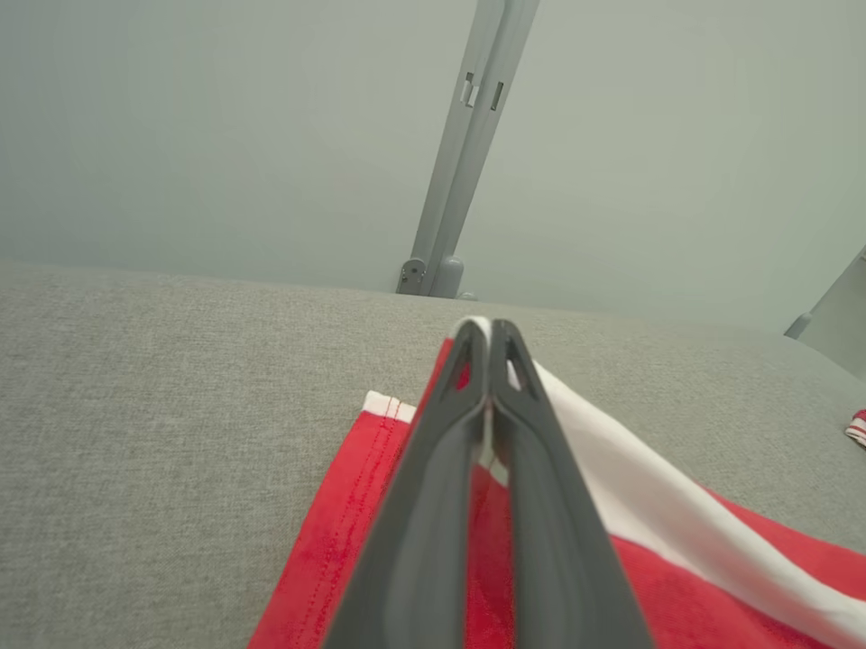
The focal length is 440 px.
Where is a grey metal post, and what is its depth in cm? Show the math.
Pixel: (461, 153)
Opposite edges: (441, 139), (488, 152)
Size in the image = sqrt((488 - 441)^2 + (152 - 139)^2) = 49 px
Real size: about 6.9 cm
Depth = focal length * real size / size in the image = 440 * 6.9 / 49 = 62.0 cm
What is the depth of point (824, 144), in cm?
78.2
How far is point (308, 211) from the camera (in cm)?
57.1
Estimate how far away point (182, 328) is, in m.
0.236
